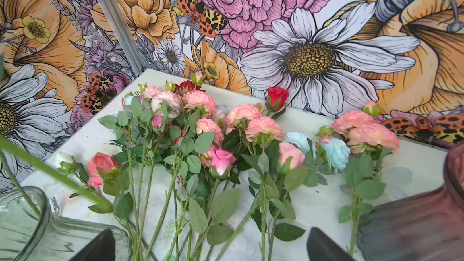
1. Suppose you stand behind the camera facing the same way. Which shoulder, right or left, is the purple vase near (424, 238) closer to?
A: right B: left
A
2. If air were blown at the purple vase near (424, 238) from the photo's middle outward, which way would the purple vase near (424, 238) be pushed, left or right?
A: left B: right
B
